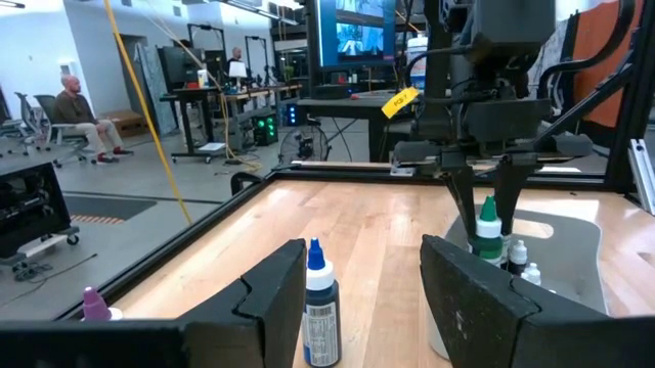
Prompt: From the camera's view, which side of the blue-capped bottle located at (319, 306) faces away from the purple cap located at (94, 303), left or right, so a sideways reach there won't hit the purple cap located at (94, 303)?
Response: Right.

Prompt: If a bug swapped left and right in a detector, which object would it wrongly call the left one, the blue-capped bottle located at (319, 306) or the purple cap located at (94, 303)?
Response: The blue-capped bottle.

